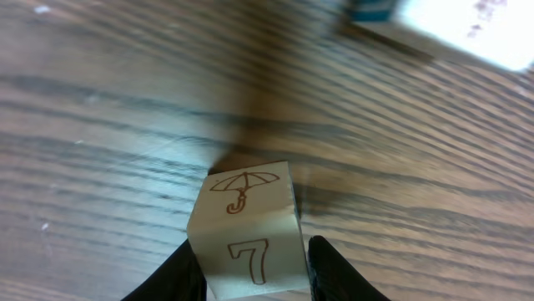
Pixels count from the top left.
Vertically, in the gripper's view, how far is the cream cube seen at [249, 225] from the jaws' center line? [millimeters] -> up by 22 mm
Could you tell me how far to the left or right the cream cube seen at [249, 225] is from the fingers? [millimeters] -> left by 4 mm
